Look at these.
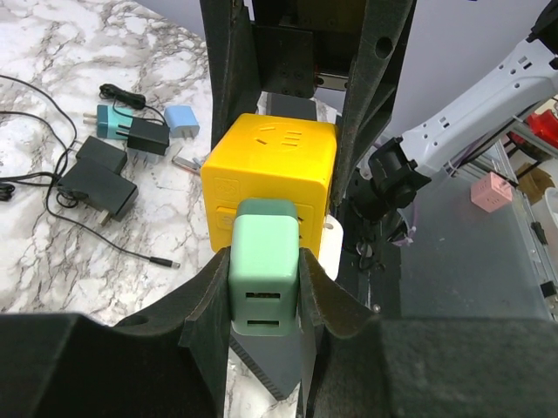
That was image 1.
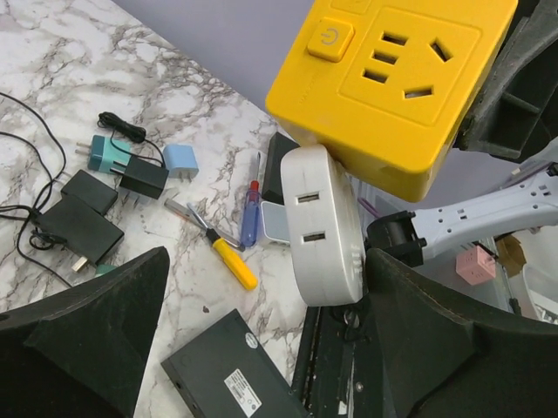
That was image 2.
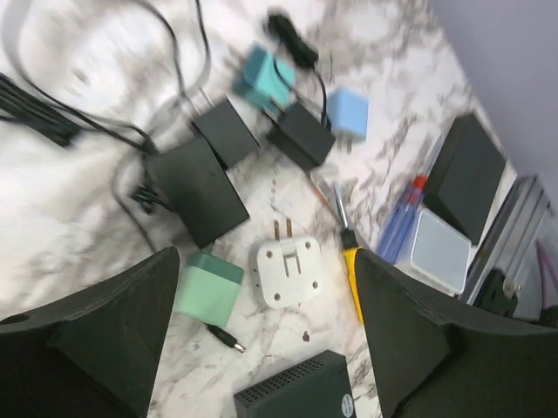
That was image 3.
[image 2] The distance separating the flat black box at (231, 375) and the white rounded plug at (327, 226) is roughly 31.8 cm.
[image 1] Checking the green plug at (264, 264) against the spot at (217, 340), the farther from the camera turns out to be the green plug at (264, 264).
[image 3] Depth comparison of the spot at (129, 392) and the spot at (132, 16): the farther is the spot at (132, 16).
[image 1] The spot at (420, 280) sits 58.4 cm from the camera.
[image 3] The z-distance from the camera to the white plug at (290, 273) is 30.1 cm.
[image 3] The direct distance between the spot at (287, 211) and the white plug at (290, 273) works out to 5.8 cm.
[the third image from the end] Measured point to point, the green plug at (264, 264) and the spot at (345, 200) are 49.9 cm apart.
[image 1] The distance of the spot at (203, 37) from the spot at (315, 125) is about 64.6 cm.
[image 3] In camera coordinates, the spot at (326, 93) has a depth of 36.1 cm.
